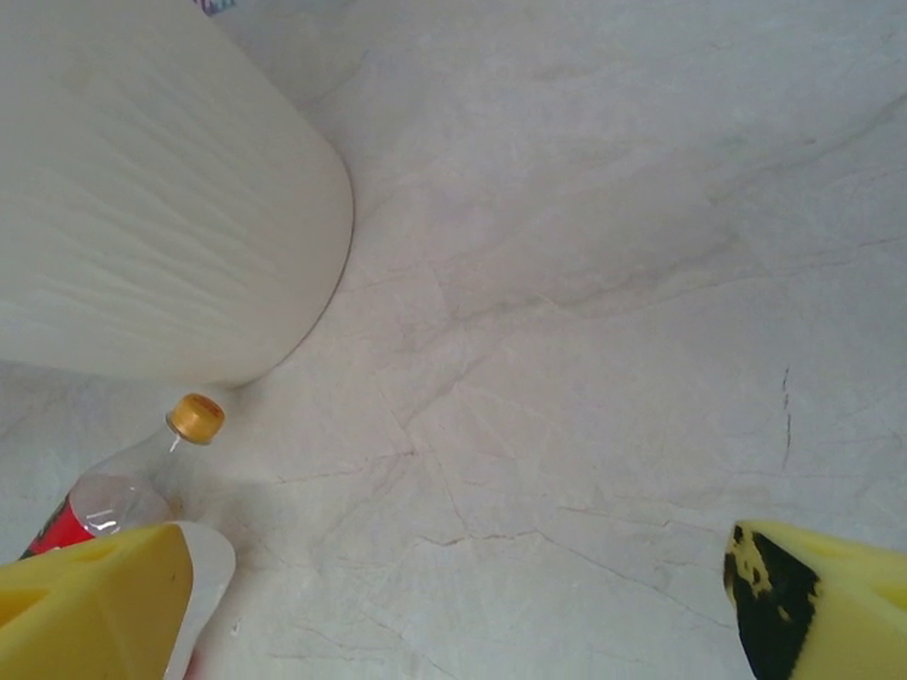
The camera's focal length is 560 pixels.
<question>If this photo were printed mirror-reversed across a two-page spread, which page would the orange cap at 196,418 be on, right or left?</question>
<answer>right</answer>
<question>If this photo were printed mirror-reversed across a two-page spread, which page would the bin at 156,184 be on, left or right?</question>
<answer>right</answer>
<question>To separate the orange cap at 196,418 from the gripper, is it good advice to move the orange cap at 196,418 toward the camera image's right?</question>
<answer>no</answer>
